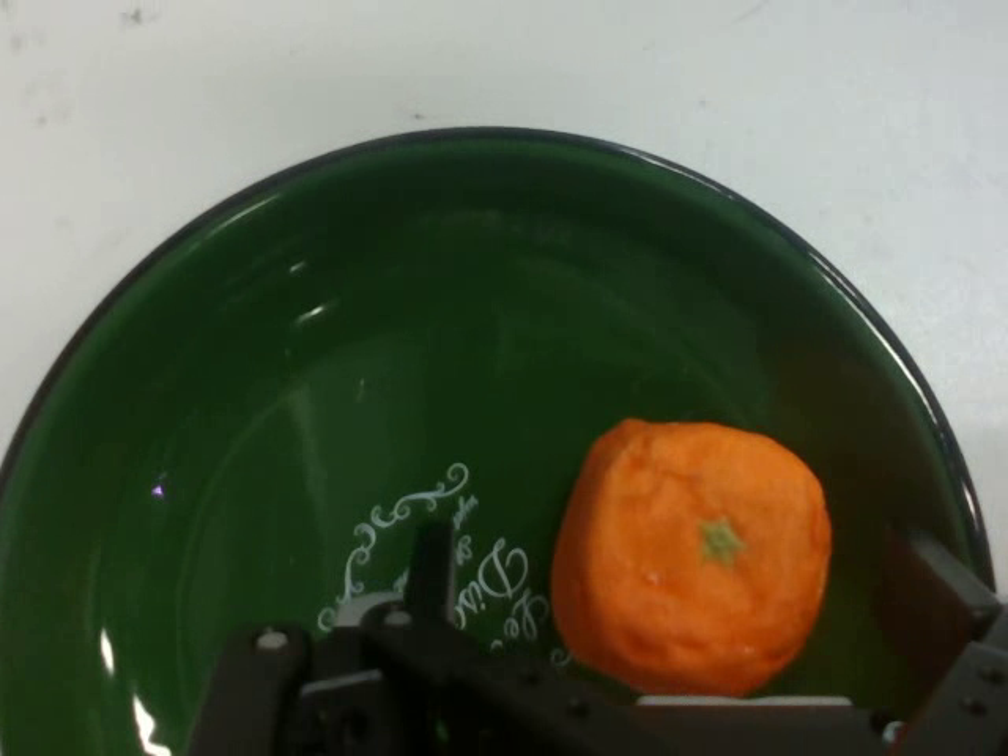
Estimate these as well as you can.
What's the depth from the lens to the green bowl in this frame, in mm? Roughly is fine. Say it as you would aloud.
two hundred fifty millimetres

